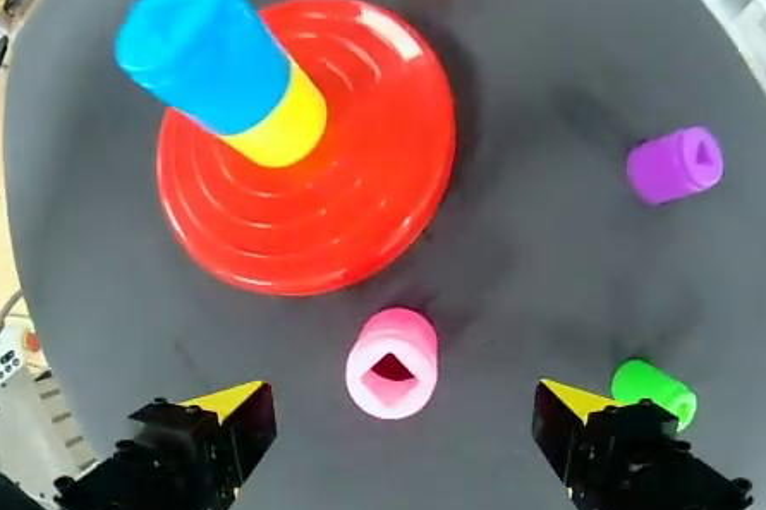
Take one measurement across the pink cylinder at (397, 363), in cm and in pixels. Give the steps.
Actual span: about 3.3 cm
Endpoints: (347, 363), (437, 363)
Span in the image = 437 - 347 = 90 px
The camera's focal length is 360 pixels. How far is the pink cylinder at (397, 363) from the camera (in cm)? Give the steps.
Distance = focal length * actual span / span in the image = 360 * 3.3 / 90 = 13.2 cm
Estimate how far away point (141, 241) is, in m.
0.190
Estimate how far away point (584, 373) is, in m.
0.183
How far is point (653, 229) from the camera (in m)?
0.180
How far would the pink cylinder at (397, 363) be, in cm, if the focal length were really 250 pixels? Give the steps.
Distance = focal length * actual span / span in the image = 250 * 3.3 / 90 = 9.2 cm
